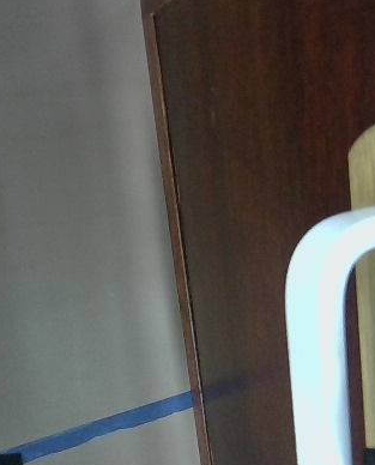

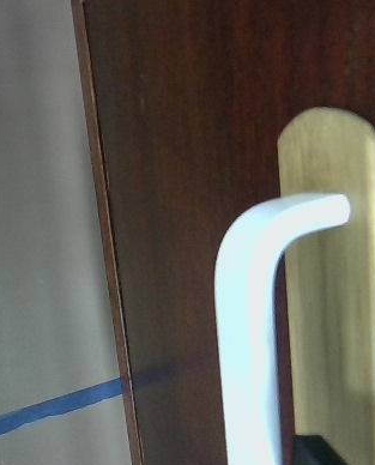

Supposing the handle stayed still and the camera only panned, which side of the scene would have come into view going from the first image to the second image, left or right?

right

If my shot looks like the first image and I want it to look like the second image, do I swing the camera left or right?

right

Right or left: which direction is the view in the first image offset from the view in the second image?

left

